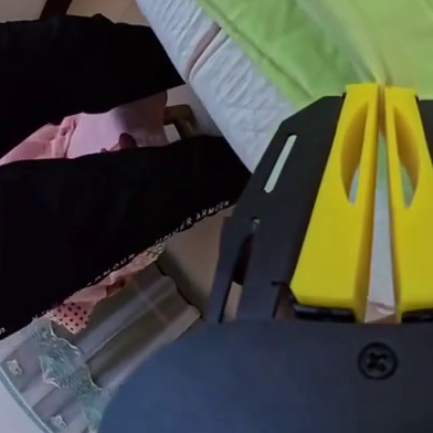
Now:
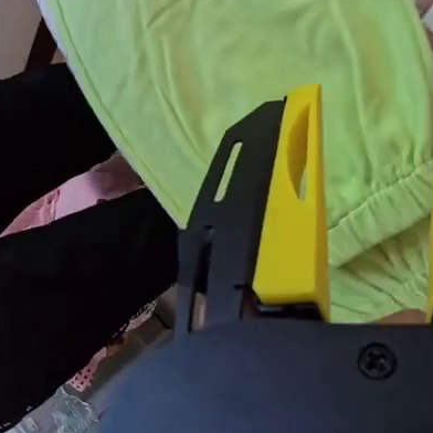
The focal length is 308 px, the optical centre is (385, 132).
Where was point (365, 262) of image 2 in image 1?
out of view
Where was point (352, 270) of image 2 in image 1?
out of view
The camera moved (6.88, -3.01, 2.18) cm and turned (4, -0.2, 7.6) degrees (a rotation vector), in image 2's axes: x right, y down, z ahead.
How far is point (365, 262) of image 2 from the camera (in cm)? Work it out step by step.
Match in image 1: out of view, so can't triangulate
Depth by eye ≈ 19.6 cm
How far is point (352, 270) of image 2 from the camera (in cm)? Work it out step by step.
Match in image 1: out of view, so can't triangulate
Depth by eye ≈ 19.7 cm
